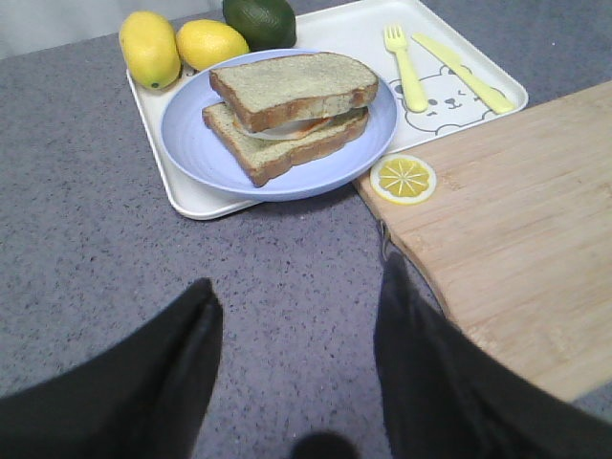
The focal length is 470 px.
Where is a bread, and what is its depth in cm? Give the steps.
Location: (274, 91)
Opposite edges: (226, 102), (374, 74)
Span in the image = √((374 - 226)² + (102 - 74)²) = 151 px
Real span ≈ 13.9 cm
Distance = focal length · real span / span in the image = 470 · 13.9 / 151 = 43.3 cm
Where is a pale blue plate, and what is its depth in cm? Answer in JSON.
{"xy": [194, 148], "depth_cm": 44.4}
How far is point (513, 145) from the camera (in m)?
0.435
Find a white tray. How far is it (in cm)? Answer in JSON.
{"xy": [347, 29], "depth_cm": 59.7}
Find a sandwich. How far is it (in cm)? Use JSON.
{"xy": [290, 110], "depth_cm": 38.9}
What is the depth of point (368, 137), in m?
0.443
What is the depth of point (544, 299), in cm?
33.5
